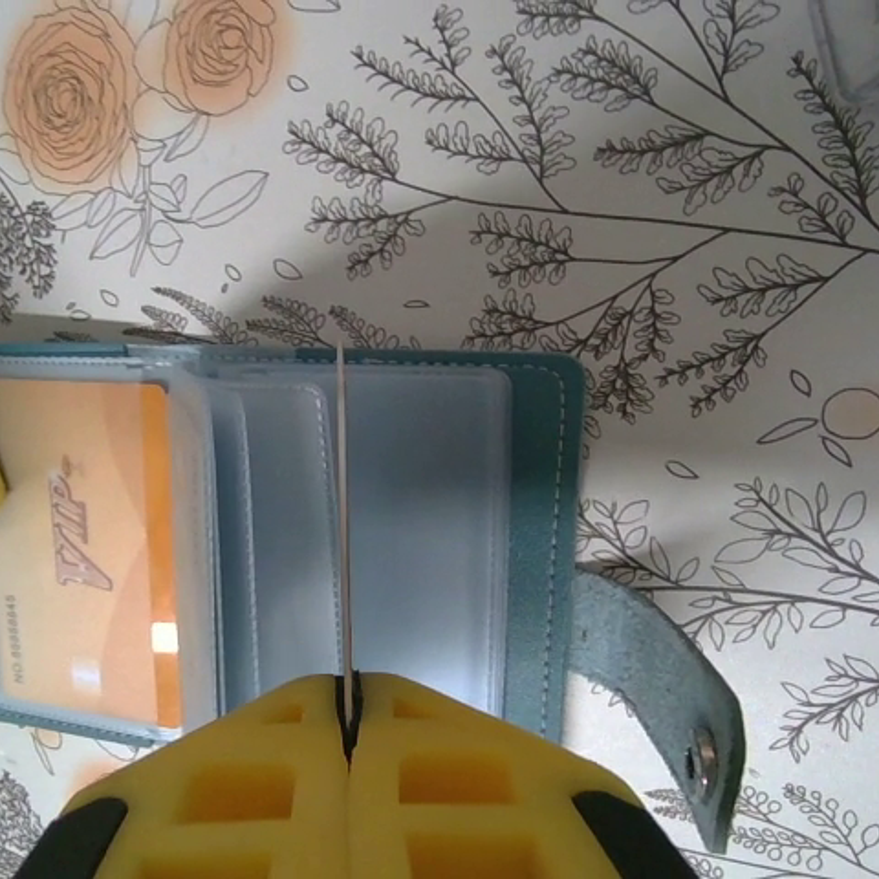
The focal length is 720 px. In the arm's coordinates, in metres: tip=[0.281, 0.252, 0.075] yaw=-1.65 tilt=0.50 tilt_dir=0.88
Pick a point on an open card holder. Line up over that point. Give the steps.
Open card holder: pixel (539, 550)
Spot straight below the gripper: (451, 583)
Error right in the picture ≈ 0.015 m
Error up in the picture ≈ 0.007 m
Picture right, in the arm's axes = (cos(yaw), sin(yaw)) = (cos(-1.65), sin(-1.65)) = (-0.079, -0.997)
Picture up, in the arm's axes = (-sin(yaw), cos(yaw)) = (0.997, -0.079)
Move = error right × picture right + error up × picture up = 0.015 × (-0.079, -0.997) + 0.007 × (0.997, -0.079) = (0.006, -0.016) m
New position = tip + move = (0.281, 0.252) + (0.006, -0.016) = (0.287, 0.236) m
Distance to move = √(0.006² + (-0.016)²) = 0.017 m
Lined up already (within 0.02 m)? 0.017 < 0.02, so yes
